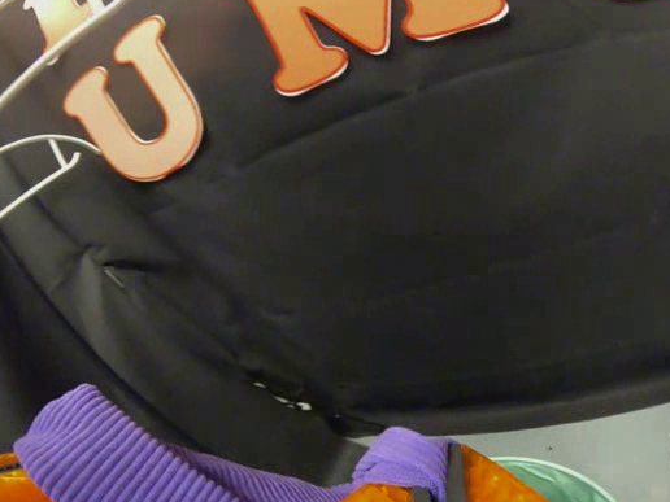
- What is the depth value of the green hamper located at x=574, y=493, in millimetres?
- approximately 462 millimetres
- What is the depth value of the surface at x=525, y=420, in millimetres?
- approximately 1051 millimetres
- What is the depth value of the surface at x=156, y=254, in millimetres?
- approximately 954 millimetres
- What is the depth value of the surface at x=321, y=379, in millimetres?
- approximately 1136 millimetres
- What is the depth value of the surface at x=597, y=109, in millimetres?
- approximately 527 millimetres
